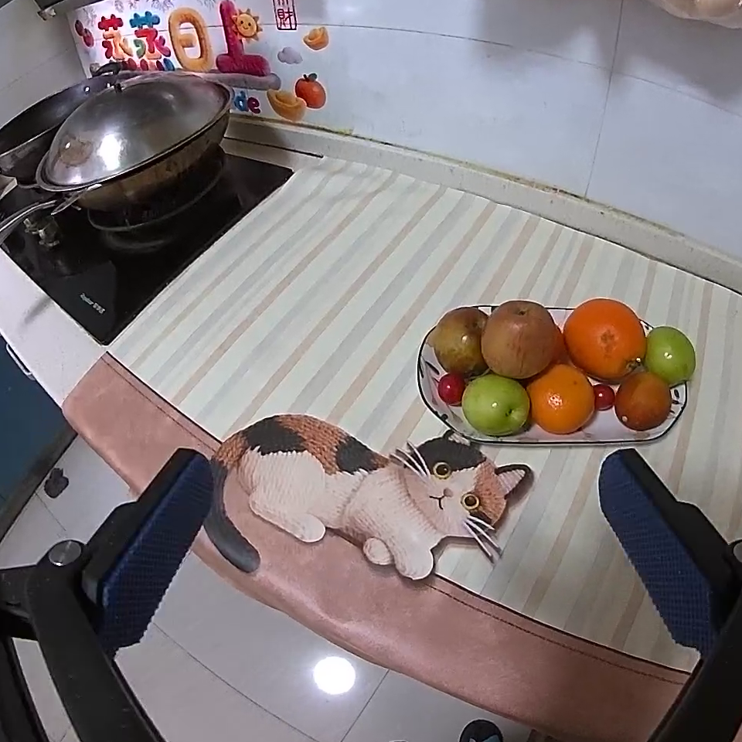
(1) To slide the green apple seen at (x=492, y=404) away from the centre of the photo, which side of it should I push, left or right?
Solution: left
(2) If the image is given a quarter turn counterclockwise, would the green apple end up below or above the printed cat?
Solution: above
